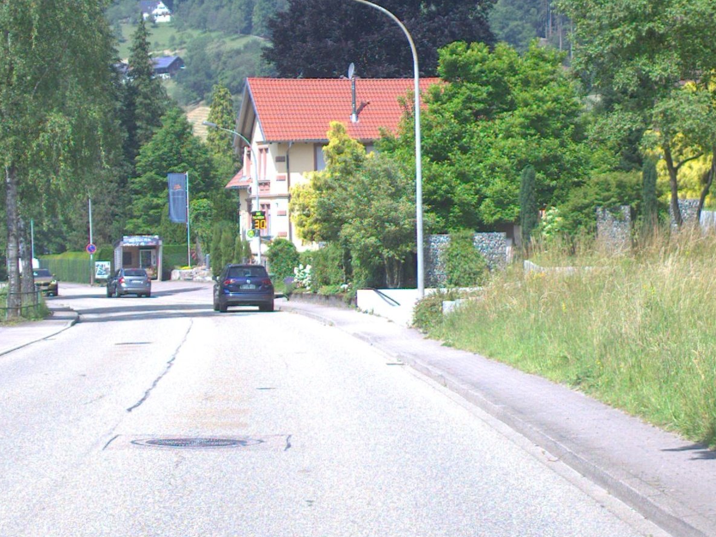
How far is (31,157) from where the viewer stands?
59.6m

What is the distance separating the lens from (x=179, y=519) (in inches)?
483

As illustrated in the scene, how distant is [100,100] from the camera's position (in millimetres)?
60486

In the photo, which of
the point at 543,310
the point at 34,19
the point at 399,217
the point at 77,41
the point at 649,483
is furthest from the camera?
the point at 77,41

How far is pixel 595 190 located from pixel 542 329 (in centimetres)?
3539

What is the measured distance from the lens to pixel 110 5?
6049cm

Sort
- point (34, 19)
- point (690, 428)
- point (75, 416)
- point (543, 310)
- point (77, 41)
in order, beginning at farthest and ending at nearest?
1. point (77, 41)
2. point (34, 19)
3. point (543, 310)
4. point (75, 416)
5. point (690, 428)

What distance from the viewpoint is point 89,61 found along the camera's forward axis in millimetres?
69665

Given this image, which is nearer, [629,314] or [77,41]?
[629,314]

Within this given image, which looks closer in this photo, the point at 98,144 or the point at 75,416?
the point at 75,416

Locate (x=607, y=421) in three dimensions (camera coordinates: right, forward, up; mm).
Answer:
(2195, 18270, -1339)

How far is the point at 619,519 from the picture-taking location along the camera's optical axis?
12.2 m

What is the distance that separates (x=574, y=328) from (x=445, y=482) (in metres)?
12.0

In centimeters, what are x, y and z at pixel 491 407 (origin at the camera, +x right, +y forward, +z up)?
(141, 2187, -146)

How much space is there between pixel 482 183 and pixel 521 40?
6.98m

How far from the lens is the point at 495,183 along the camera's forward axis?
236ft

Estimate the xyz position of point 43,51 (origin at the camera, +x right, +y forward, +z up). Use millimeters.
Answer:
(-8969, 59339, 6167)

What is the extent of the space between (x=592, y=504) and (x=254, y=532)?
2.53 m

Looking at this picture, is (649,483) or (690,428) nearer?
(649,483)

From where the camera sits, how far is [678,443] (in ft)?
52.2

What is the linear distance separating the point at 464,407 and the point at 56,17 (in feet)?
127

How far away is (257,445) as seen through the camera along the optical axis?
1737 centimetres

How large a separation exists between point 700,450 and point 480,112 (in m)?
58.9
